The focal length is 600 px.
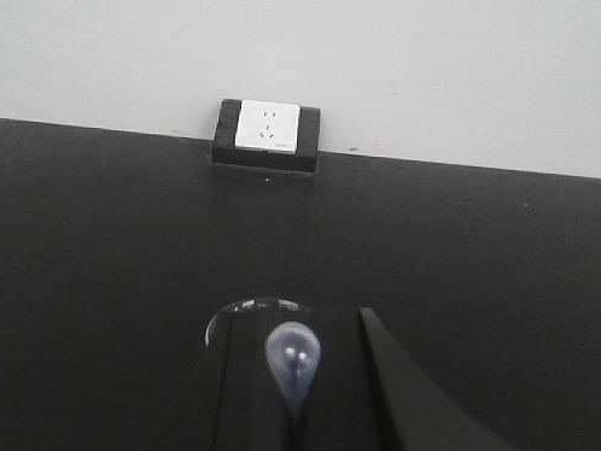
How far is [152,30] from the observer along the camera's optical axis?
81.6 cm

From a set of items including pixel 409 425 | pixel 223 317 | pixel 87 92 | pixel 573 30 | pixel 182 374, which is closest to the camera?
pixel 409 425

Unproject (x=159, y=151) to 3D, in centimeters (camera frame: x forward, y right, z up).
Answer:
(83.3, -19.8, 10.5)

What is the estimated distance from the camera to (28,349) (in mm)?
456

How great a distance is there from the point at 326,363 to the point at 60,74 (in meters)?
0.858

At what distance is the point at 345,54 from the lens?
2.702ft

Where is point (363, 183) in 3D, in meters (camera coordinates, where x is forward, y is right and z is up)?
(0.797, 0.085, 0.056)

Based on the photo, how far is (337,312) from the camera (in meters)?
0.116

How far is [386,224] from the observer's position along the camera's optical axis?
698 mm

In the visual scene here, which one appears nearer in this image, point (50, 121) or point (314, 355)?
point (314, 355)

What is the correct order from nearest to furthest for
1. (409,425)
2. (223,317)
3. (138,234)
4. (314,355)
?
(409,425) < (314,355) < (223,317) < (138,234)

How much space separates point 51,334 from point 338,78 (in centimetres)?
53.2

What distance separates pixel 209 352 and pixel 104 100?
0.831 meters

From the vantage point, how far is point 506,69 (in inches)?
32.50

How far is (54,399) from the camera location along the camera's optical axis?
41.5 cm

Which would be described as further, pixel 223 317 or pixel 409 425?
pixel 223 317

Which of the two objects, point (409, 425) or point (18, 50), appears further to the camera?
point (18, 50)

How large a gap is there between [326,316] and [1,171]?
0.716m

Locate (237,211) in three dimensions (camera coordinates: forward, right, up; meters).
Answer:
(0.690, -0.073, 0.016)

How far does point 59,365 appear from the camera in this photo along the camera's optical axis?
1.457 ft

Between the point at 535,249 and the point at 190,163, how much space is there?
446 mm

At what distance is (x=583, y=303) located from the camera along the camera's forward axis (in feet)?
1.934

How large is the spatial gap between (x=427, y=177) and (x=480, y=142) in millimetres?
111
